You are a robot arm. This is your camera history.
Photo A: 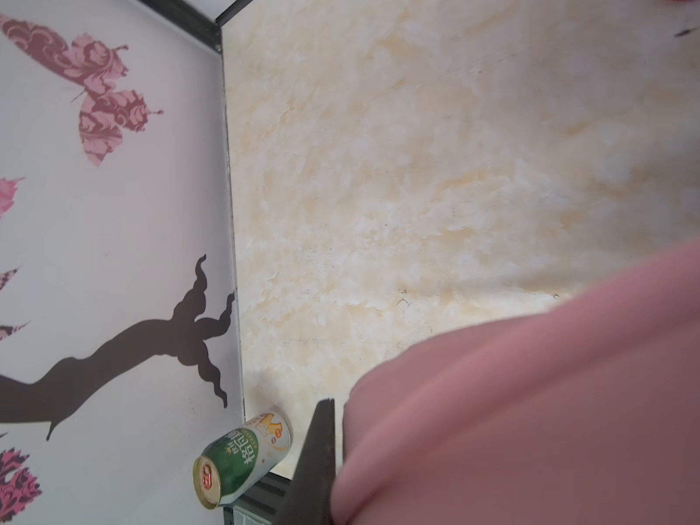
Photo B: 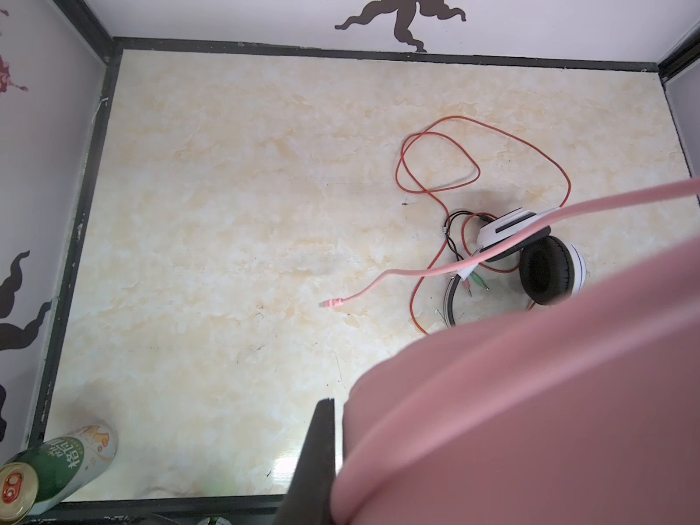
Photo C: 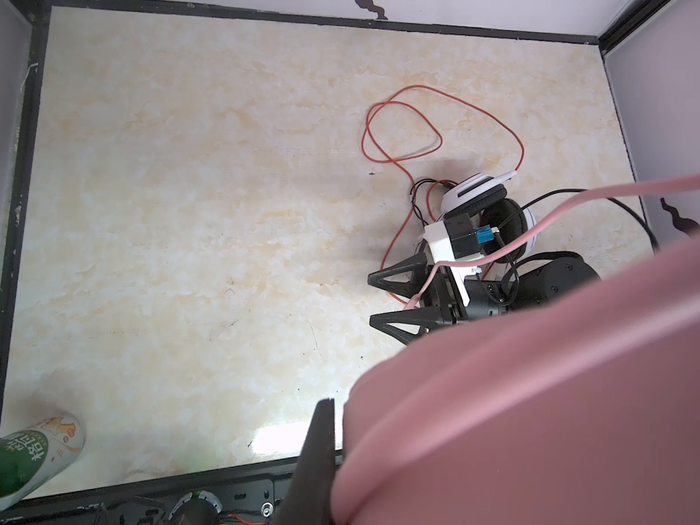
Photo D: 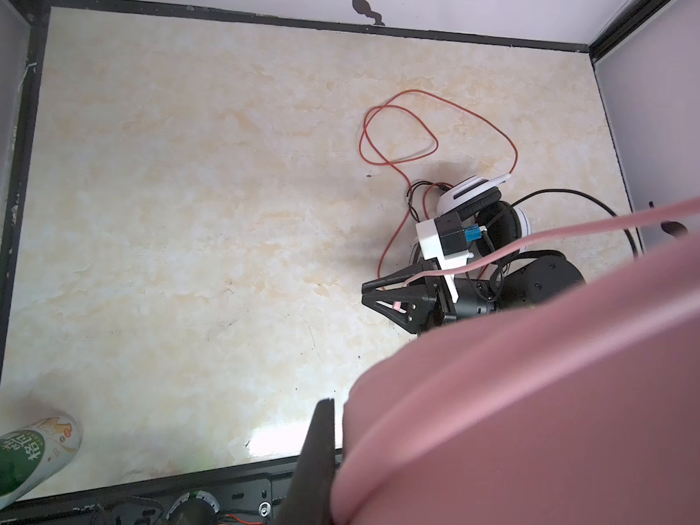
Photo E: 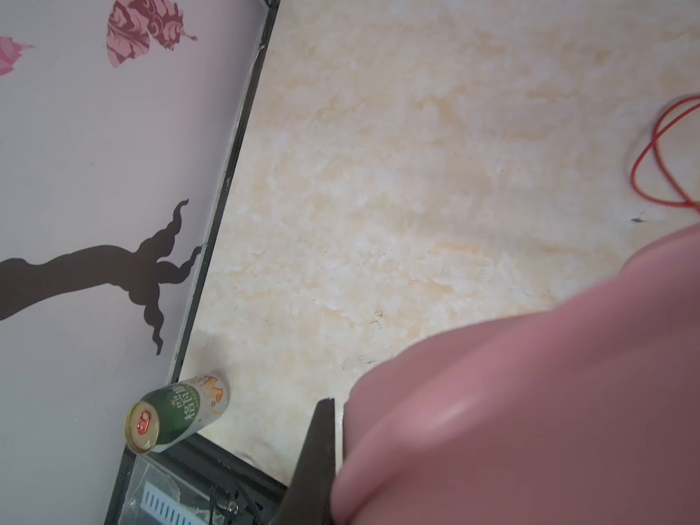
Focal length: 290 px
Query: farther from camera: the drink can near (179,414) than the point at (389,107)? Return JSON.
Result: {"answer": false}
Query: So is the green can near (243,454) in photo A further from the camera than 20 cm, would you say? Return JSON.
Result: {"answer": true}
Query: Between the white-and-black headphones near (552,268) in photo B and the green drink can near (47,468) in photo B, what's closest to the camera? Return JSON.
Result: {"answer": "green drink can"}
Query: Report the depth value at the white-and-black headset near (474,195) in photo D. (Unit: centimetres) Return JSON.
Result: {"answer_cm": 46}
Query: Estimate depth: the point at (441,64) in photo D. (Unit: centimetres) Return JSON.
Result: {"answer_cm": 60}
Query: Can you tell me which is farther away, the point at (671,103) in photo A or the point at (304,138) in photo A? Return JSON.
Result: {"answer": "point at (304,138) in photo A"}
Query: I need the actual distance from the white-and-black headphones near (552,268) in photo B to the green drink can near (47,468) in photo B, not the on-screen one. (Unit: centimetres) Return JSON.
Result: {"answer_cm": 65}
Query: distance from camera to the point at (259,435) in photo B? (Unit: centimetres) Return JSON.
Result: {"answer_cm": 43}
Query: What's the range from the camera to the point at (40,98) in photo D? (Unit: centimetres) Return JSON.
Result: {"answer_cm": 44}
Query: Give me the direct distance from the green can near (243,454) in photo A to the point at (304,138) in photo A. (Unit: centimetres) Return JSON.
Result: {"answer_cm": 39}
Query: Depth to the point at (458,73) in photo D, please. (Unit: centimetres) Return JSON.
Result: {"answer_cm": 61}
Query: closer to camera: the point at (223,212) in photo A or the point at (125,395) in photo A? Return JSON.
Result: {"answer": "point at (125,395) in photo A"}
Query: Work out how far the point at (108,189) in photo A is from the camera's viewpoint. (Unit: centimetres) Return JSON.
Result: {"answer_cm": 40}
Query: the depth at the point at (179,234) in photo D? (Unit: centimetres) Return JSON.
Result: {"answer_cm": 45}
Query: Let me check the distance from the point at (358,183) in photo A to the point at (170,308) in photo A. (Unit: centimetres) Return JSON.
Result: {"answer_cm": 35}
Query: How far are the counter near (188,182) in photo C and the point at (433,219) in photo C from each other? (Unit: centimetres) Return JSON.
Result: {"answer_cm": 42}
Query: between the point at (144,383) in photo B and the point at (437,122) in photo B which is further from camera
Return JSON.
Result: {"answer": "point at (437,122) in photo B"}
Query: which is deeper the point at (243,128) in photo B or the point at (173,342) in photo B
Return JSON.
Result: {"answer": "point at (243,128) in photo B"}
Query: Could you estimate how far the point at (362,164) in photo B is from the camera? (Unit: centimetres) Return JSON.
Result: {"answer_cm": 53}
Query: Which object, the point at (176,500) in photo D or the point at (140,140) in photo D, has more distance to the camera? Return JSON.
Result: {"answer": "point at (140,140) in photo D"}
